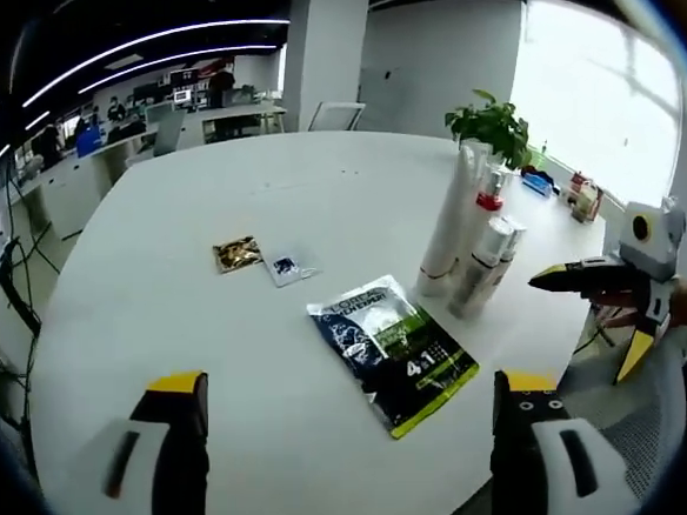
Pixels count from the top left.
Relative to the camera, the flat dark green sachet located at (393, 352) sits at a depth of 22.5 centimeters.
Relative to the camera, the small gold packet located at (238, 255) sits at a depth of 32.2 centimeters.
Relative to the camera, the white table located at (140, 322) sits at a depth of 21.2 centimeters.
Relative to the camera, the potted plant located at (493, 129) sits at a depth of 70.3 centimeters.
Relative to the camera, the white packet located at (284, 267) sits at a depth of 31.3 centimeters.
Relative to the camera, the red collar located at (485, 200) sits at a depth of 23.8 centimeters.
